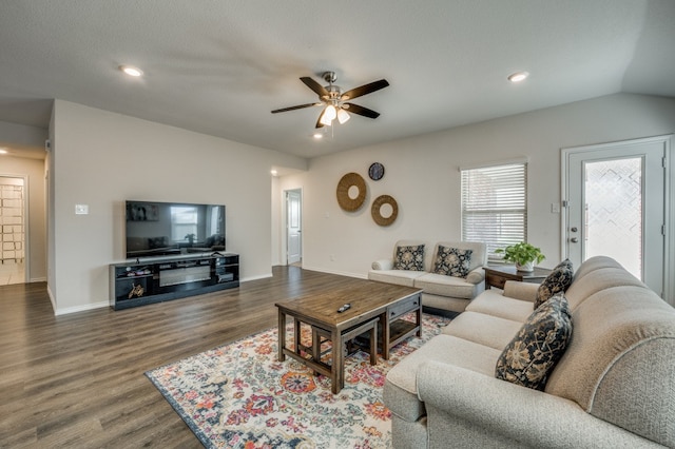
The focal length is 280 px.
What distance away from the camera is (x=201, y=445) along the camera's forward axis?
1548 mm

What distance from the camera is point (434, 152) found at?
482 cm

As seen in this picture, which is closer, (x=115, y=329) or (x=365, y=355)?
(x=365, y=355)

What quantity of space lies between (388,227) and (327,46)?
11.7ft

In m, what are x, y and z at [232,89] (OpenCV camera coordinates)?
(-1.19, -1.54, 3.21)

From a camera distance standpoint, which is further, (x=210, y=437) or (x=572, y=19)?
(x=572, y=19)

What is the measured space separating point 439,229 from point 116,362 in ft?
14.6

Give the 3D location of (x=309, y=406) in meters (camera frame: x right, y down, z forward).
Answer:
(-0.18, 1.20, 1.87)

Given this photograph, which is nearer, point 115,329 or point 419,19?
point 419,19

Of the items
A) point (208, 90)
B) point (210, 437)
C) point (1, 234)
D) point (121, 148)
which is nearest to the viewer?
point (210, 437)

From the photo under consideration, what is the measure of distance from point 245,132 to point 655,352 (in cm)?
507

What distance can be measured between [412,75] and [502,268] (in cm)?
250

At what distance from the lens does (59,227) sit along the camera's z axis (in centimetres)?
360

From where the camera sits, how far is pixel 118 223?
4086 millimetres

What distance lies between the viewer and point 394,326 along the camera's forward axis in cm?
293

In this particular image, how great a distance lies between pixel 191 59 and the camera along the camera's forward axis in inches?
103

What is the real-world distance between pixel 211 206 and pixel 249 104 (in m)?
2.01

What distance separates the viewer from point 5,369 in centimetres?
228

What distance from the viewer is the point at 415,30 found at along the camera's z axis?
2.22 metres

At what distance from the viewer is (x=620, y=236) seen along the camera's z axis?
11.1ft

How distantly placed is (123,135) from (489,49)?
185 inches

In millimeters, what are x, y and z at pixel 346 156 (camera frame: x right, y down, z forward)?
(192, -1459, 6062)

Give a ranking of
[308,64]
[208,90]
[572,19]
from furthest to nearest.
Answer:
1. [208,90]
2. [308,64]
3. [572,19]
